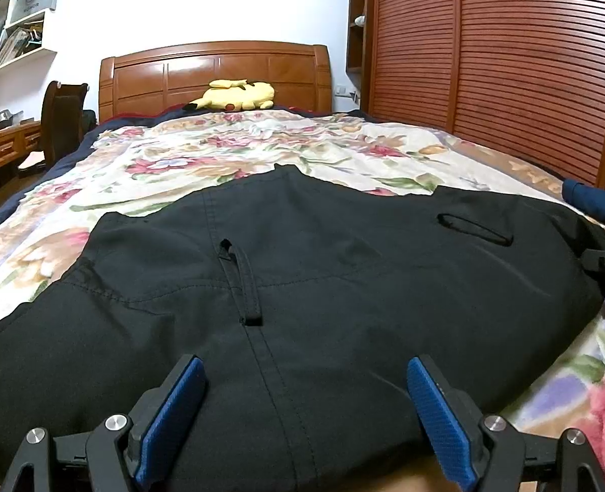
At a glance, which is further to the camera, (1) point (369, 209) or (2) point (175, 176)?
(2) point (175, 176)

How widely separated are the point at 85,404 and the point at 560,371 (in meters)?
0.23

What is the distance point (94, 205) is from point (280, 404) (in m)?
0.43

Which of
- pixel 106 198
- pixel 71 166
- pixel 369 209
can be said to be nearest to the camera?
pixel 369 209

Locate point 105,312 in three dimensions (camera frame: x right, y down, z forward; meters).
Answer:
(-0.096, 0.030, 0.128)

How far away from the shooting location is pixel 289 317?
14.7cm

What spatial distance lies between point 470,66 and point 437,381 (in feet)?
4.13

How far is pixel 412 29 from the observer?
3.754 feet

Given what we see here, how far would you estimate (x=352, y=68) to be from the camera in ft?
5.74

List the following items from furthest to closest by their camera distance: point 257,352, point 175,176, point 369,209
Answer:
point 175,176, point 369,209, point 257,352

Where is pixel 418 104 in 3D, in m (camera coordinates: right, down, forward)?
(0.518, -0.656, 1.247)

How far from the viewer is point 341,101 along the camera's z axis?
1.90 meters

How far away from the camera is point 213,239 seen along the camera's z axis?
21.7cm

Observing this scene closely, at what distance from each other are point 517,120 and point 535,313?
99.0cm

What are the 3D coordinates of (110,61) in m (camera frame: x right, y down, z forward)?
(-1.086, -1.098, 1.310)

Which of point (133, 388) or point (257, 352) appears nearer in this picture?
point (133, 388)

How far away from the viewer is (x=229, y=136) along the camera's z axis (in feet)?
3.15

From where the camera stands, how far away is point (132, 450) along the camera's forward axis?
5.6cm

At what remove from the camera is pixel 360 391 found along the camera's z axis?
0.10 m

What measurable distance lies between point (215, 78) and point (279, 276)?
1734 mm

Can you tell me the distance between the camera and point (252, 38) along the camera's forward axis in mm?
1576

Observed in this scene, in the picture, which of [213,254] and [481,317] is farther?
[213,254]

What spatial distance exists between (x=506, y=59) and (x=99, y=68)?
78.11 inches
